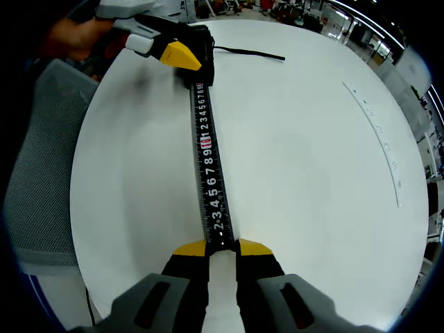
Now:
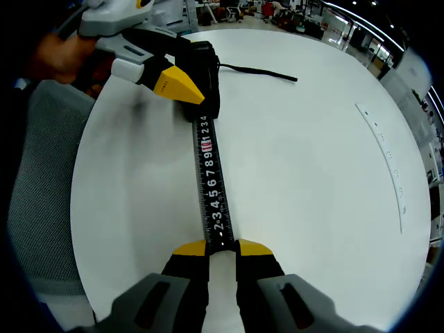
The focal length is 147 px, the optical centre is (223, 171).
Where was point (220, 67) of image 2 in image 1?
[216, 49]
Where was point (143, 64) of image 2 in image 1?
[153, 38]
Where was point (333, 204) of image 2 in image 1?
[322, 159]
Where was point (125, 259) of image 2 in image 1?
[120, 213]
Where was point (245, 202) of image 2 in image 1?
[236, 149]
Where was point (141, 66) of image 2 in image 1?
[152, 40]
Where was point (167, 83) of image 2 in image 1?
[171, 53]
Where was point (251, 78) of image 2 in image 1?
[244, 58]
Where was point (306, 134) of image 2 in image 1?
[293, 101]
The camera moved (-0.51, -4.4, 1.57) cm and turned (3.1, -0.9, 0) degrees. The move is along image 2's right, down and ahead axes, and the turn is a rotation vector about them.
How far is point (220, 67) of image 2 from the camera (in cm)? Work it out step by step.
Same point in image 1: (216, 49)
Lens distortion: too large to triangulate
Estimated depth ≈ 22.1 cm
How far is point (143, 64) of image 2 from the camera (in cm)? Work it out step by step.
Same point in image 1: (153, 38)
Lens distortion: too large to triangulate
Estimated depth ≈ 8.9 cm
